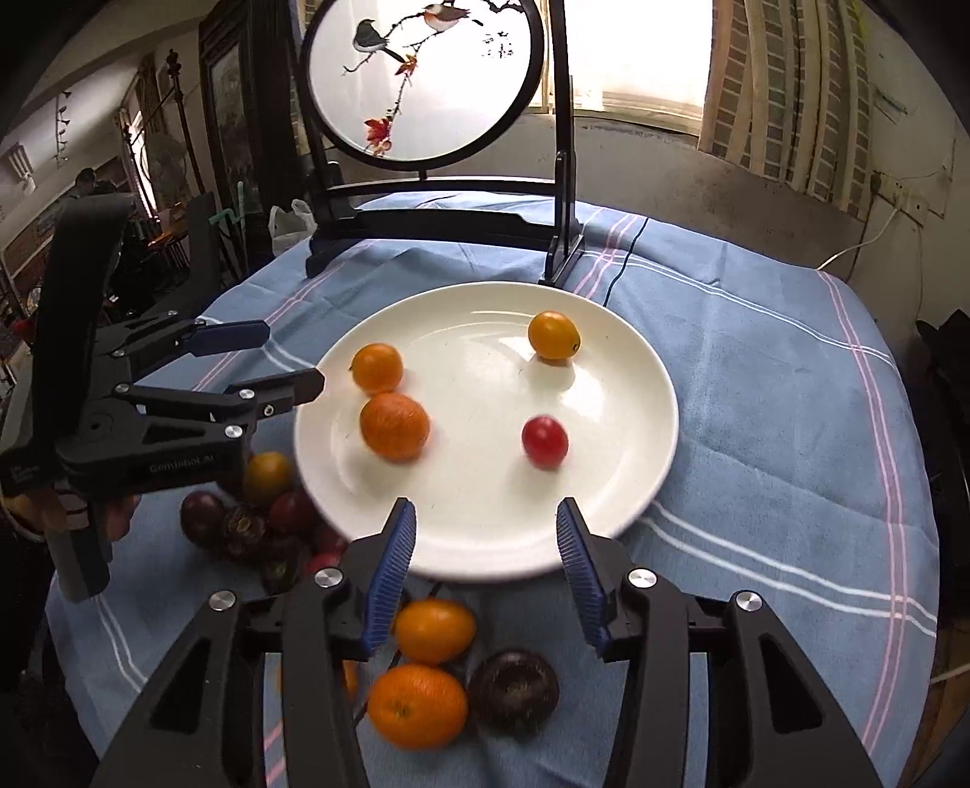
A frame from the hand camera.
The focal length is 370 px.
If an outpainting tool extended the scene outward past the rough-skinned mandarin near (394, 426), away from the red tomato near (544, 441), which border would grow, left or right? left
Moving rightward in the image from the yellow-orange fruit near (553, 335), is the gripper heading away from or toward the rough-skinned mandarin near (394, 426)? away from
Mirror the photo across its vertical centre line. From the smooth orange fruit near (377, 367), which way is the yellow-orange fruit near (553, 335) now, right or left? left
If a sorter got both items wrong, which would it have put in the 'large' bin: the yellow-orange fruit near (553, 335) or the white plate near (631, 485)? the yellow-orange fruit
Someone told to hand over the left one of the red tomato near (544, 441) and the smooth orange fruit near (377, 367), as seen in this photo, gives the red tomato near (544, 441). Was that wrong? yes
